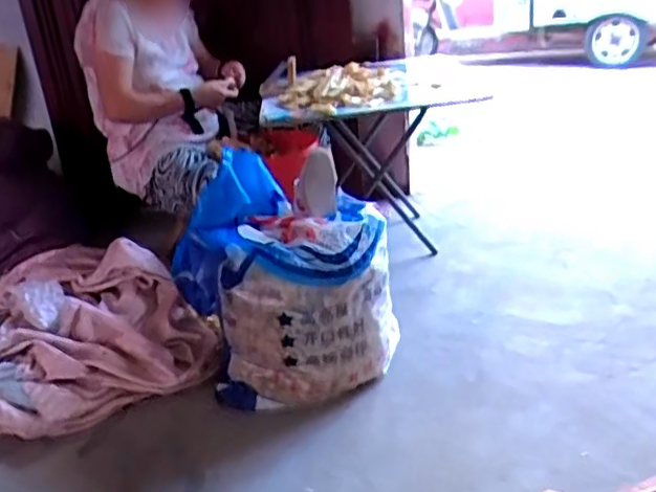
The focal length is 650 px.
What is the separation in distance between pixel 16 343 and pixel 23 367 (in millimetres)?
63

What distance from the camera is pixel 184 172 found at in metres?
1.755

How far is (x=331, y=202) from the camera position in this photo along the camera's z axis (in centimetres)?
130.2

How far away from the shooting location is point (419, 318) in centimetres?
158.0

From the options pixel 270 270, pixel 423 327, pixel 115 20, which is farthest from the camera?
pixel 115 20

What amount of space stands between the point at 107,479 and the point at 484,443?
0.691 metres

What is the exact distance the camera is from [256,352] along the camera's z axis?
50.58 inches

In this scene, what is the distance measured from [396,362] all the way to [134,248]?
688 millimetres

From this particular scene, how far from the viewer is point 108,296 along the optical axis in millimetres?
1542

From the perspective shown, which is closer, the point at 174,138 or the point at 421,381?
the point at 421,381

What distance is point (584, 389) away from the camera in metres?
1.314

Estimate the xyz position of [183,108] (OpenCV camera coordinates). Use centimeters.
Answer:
(-41.0, -39.2, 183.5)

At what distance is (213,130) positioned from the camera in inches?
74.65

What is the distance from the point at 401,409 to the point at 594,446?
13.91 inches

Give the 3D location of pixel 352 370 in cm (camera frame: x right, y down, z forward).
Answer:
(4.9, 24.9, 129.5)

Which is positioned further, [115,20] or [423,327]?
[115,20]

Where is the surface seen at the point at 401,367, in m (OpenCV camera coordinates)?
(0.163, 0.269, 1.422)

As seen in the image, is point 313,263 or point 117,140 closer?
point 313,263

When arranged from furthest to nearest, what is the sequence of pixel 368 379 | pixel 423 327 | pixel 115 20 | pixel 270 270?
pixel 115 20 → pixel 423 327 → pixel 368 379 → pixel 270 270

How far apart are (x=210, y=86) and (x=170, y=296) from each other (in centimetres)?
67.4

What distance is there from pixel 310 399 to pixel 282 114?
0.756 m

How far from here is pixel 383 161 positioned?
6.796ft

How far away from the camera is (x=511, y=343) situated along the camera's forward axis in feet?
4.894
